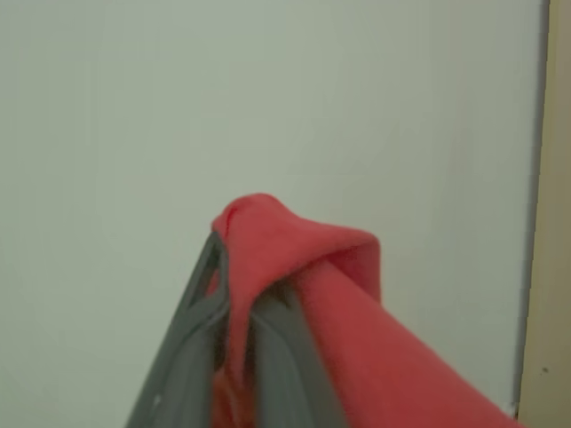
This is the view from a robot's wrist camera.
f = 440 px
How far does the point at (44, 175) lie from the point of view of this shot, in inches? About 13.9 in.
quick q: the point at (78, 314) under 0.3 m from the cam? No.
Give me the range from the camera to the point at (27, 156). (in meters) About 0.343 m.
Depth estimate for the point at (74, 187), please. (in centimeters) About 37.2 cm.
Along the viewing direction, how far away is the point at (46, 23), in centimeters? About 33.9 cm.
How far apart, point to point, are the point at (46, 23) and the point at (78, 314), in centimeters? About 26.3 cm.
